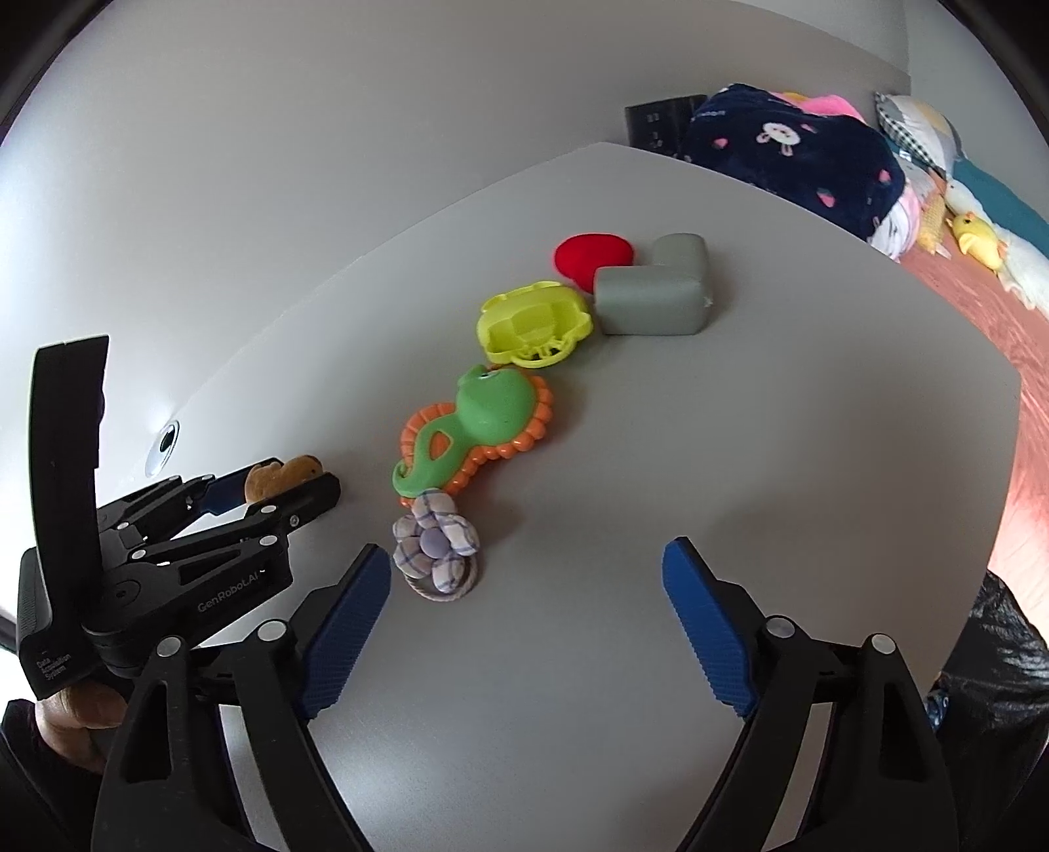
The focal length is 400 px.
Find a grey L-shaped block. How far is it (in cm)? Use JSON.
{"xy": [655, 295], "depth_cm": 17.2}
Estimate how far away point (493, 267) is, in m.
0.26
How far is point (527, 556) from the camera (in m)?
0.15
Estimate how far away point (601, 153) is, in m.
0.35
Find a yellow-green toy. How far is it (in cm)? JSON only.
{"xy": [534, 321], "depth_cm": 17.8}
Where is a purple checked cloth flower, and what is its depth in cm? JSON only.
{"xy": [435, 540], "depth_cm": 15.0}
